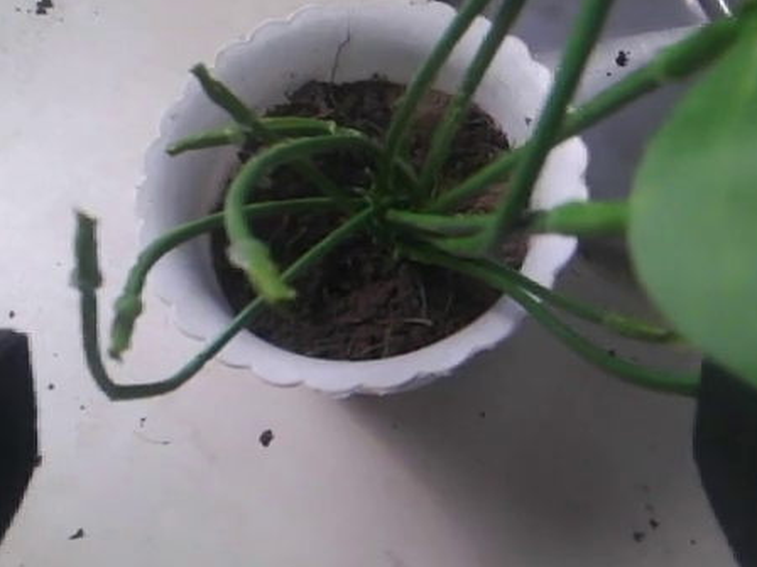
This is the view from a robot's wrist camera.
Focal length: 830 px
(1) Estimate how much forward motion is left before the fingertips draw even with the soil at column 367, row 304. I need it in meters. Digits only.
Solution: 0.12
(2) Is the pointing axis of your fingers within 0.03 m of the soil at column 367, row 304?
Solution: no
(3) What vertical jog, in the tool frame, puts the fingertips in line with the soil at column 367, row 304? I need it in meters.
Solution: down 0.05
